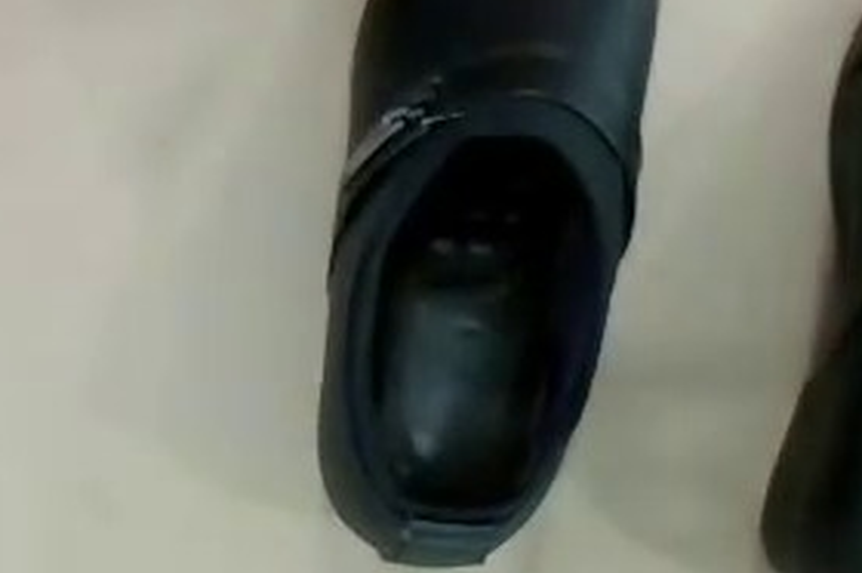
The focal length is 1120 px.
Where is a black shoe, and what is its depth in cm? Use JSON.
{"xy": [509, 23], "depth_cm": 31.0}
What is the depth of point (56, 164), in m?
0.354
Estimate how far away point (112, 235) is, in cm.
35.9
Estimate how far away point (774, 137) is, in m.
0.387
